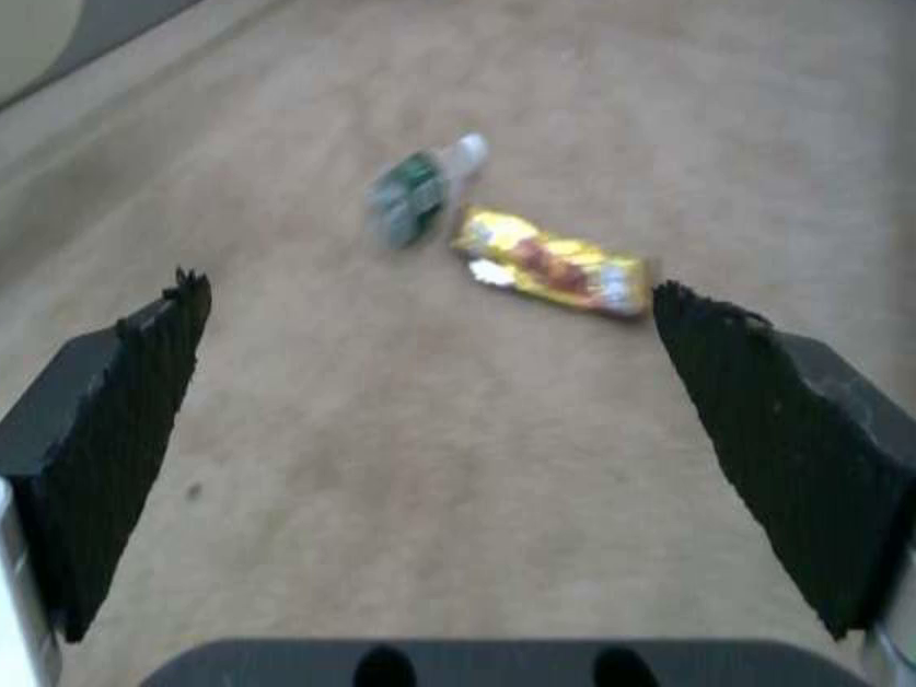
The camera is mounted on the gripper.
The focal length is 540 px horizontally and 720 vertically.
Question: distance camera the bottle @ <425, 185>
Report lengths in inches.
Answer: The distance between the lens and the bottle @ <425, 185> is 22 in.

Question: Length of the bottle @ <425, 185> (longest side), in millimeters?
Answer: Along its longest axis, the bottle @ <425, 185> measures 173 mm.

